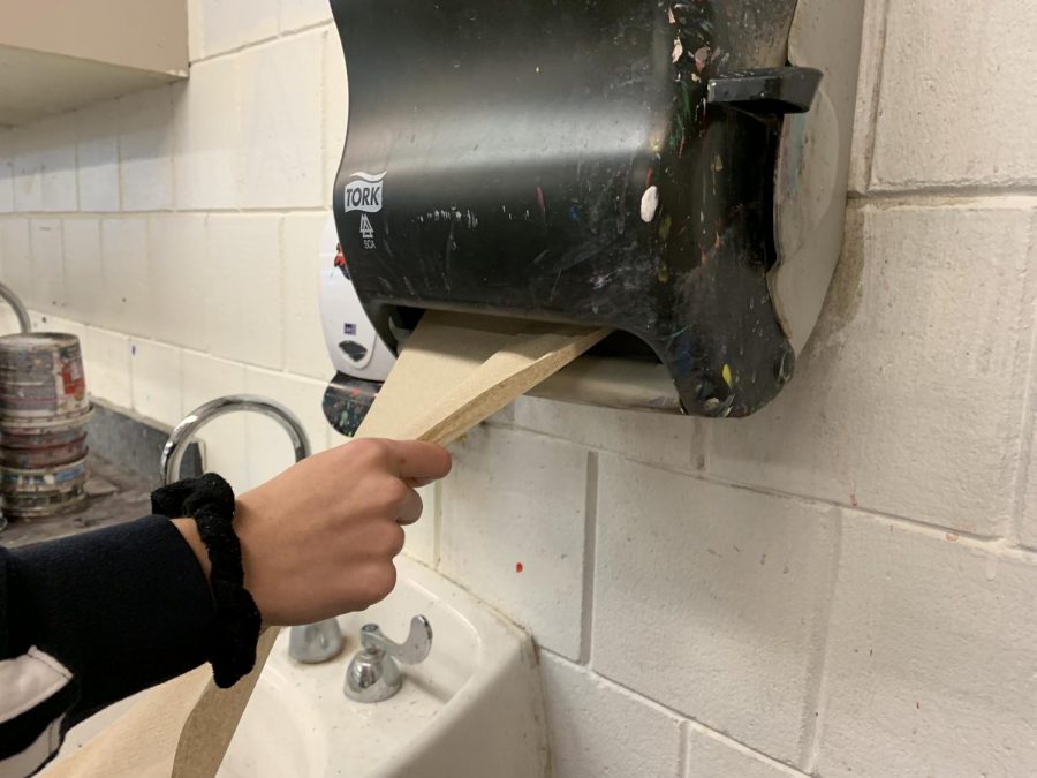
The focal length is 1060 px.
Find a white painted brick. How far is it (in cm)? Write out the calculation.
Position in the image: (713, 599)
Opposite edges: (610, 454), (805, 742)
Span in the image = √((805 − 610)² + (742 − 454)²) = 348 px
Actual span ≈ 26.5 cm
Depth = focal length × actual span ÷ span in the image = 1060 × 26.5 ÷ 348 = 80.7 cm
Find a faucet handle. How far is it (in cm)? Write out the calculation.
Position in the image: (405, 648)
Opposite edges: (361, 641), (431, 642)
Span in the image = √((431 − 361)² + (642 − 641)²) = 70 px
Actual span ≈ 6.1 cm
Depth = focal length × actual span ÷ span in the image = 1060 × 6.1 ÷ 70 = 92.4 cm
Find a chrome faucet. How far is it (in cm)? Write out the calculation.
Position in the image: (172, 457)
Opposite edges: (216, 401), (326, 659)
Span in the image = √((326 − 216)² + (659 − 401)²) = 280 px
Actual span ≈ 26.4 cm
Depth = focal length × actual span ÷ span in the image = 1060 × 26.4 ÷ 280 = 99.9 cm
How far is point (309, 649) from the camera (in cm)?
99.0
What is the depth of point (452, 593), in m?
0.981
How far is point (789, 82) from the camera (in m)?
0.588
